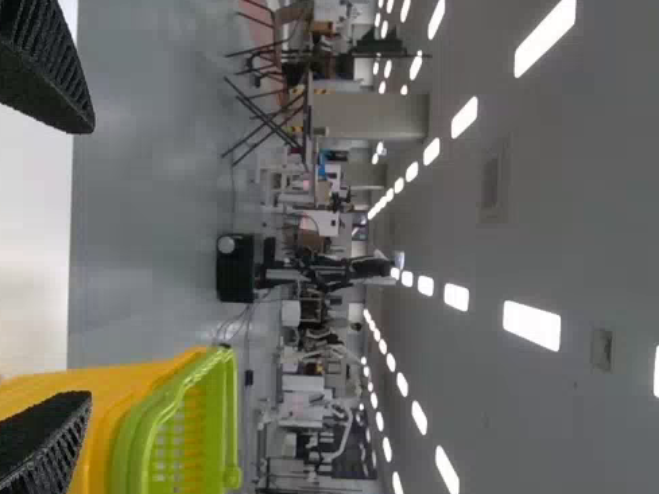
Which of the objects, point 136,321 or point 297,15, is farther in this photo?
point 297,15

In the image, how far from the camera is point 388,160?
8.623 meters

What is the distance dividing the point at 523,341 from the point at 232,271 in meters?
2.577

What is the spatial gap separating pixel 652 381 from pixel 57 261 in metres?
3.163

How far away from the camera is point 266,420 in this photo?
724.0 cm

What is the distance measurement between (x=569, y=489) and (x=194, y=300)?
2.977m

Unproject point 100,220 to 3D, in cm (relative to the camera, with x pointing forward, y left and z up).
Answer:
(230.8, 102.1, 12.0)

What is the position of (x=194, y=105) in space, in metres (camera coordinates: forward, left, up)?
(3.697, 0.949, 0.994)

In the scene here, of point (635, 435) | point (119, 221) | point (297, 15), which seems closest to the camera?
point (119, 221)

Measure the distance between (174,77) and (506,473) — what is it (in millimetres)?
4374

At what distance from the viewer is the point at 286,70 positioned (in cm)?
539.7

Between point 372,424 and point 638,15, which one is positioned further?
point 372,424

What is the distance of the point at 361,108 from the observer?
7.666 m

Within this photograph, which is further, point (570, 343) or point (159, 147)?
point (570, 343)

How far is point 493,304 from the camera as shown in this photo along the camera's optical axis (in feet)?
17.579

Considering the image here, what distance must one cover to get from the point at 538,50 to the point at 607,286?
87.91 inches

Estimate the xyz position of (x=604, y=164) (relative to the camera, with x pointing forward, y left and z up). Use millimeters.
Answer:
(3501, -1767, 529)

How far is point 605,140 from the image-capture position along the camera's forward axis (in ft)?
11.476

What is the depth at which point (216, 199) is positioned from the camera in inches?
173.98

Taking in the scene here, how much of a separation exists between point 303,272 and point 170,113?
73.26 inches

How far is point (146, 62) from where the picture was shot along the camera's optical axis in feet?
9.265

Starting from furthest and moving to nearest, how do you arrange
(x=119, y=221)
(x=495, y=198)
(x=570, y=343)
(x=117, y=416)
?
(x=495, y=198) → (x=570, y=343) → (x=119, y=221) → (x=117, y=416)

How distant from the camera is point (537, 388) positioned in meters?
4.320
